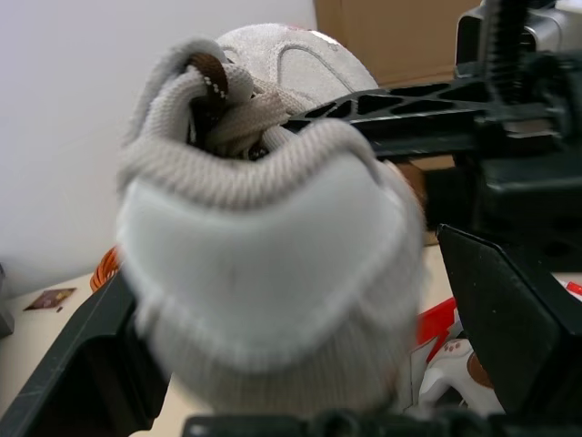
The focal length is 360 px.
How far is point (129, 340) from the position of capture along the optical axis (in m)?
0.062

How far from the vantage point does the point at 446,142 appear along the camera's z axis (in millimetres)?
88

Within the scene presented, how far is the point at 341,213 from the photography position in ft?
0.223

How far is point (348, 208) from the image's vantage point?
0.225 feet

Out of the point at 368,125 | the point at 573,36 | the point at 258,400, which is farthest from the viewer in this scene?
the point at 573,36

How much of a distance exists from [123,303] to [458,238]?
75 mm

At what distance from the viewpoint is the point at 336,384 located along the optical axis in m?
0.066

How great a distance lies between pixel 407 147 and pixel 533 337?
49 mm

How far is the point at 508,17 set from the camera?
3.50 inches

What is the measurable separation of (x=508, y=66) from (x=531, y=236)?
0.147ft

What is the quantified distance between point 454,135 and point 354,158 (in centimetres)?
3.4

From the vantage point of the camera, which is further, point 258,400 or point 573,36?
point 573,36

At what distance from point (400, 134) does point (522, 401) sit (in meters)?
0.062

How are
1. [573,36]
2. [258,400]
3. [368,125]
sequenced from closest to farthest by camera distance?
[258,400] < [368,125] < [573,36]

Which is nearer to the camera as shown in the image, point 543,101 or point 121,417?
point 121,417

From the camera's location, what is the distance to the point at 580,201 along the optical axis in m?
0.079

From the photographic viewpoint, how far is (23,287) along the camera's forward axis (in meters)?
0.551

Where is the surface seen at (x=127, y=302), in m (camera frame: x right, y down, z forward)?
(-0.030, 0.016, 0.066)

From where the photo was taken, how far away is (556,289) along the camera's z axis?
2.50 inches

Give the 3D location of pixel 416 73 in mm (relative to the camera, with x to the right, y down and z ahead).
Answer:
(142, -164, 404)

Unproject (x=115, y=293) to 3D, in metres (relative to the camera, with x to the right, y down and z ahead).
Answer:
(-0.033, 0.014, 0.068)

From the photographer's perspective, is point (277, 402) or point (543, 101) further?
point (543, 101)

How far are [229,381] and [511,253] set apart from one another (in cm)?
5.9
